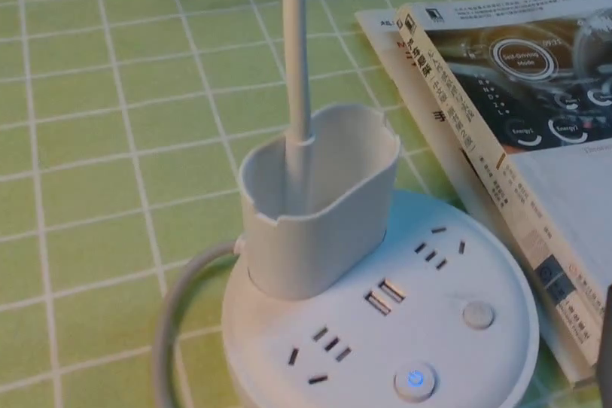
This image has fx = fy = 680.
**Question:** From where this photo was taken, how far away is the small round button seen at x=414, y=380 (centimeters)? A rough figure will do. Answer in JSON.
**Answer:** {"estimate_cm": 27}

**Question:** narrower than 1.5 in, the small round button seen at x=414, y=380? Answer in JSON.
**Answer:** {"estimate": true}

